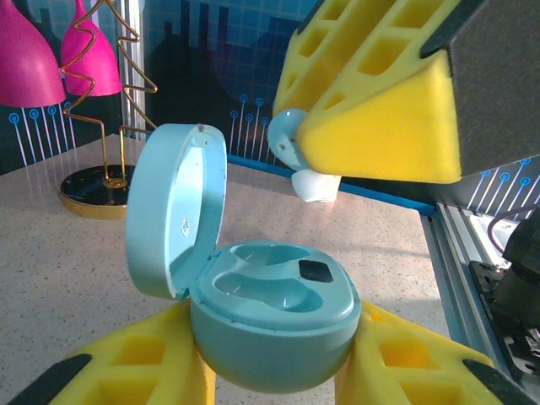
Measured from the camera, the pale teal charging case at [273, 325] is 6 centimeters away.
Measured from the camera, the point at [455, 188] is 68 centimeters away.
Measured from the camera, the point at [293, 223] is 54 centimeters away.
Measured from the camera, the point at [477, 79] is 7 centimeters away.
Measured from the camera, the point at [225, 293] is 7 centimeters away.
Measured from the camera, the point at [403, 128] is 7 centimeters away.
